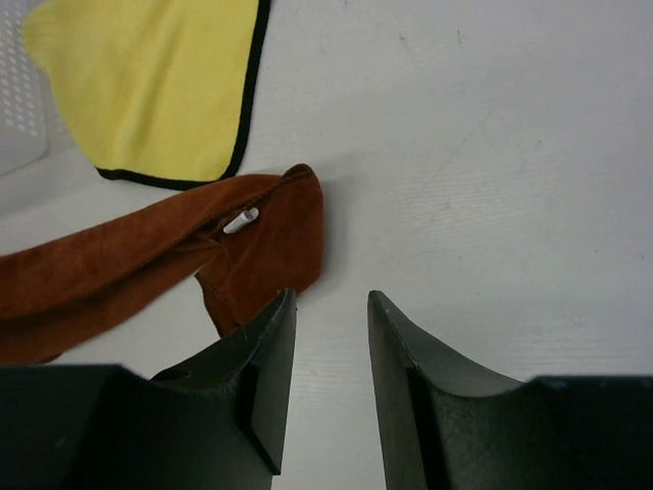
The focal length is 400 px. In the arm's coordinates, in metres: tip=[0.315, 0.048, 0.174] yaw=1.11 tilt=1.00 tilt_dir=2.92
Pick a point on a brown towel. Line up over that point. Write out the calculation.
Brown towel: pixel (68, 288)
Going straight down, the gripper lands at: (407, 290)
Offset right in the image ≈ -0.318 m
Offset up in the image ≈ 0.000 m
Image right, in the arm's axes = (cos(yaw), sin(yaw)) = (cos(1.11), sin(1.11)) = (0.445, 0.896)
Image up, in the arm's axes = (-sin(yaw), cos(yaw)) = (-0.896, 0.445)
Move = offset right × image right + offset up × image up = -0.318 × (0.445, 0.896) + 0.000 × (-0.896, 0.445) = (-0.142, -0.285) m
Target = tip + move = (0.315, 0.048) + (-0.142, -0.285) = (0.173, -0.237) m
Length of the move = √((-0.142)² + (-0.285)²) = 0.318 m
Lined up before the move (within 0.02 m)? 0.318 ≥ 0.02, so no
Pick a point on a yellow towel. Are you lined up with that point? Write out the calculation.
Yellow towel: pixel (153, 77)
Going straight down, the gripper lands at: (407, 290)
Offset right in the image ≈ -0.235 m
Offset up in the image ≈ 0.201 m
Image right, in the arm's axes = (cos(yaw), sin(yaw)) = (cos(1.11), sin(1.11)) = (0.445, 0.896)
Image up, in the arm's axes = (-sin(yaw), cos(yaw)) = (-0.896, 0.445)
Move = offset right × image right + offset up × image up = -0.235 × (0.445, 0.896) + 0.201 × (-0.896, 0.445) = (-0.285, -0.121) m
Target = tip + move = (0.315, 0.048) + (-0.285, -0.121) = (0.030, -0.073) m
Length of the move = √((-0.285)² + (-0.121)²) = 0.310 m
Lined up (within 0.02 m)? 0.310 ≥ 0.02, so no
